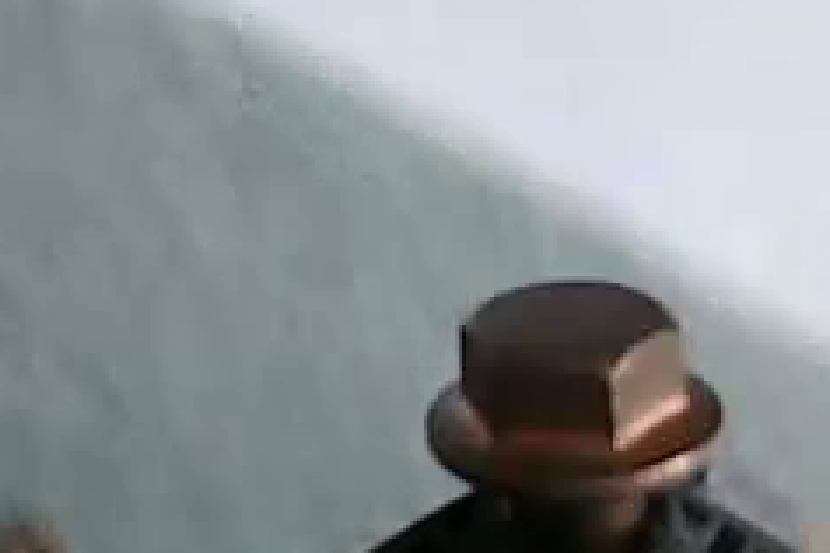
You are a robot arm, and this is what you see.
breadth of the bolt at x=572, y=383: 0.8 in.
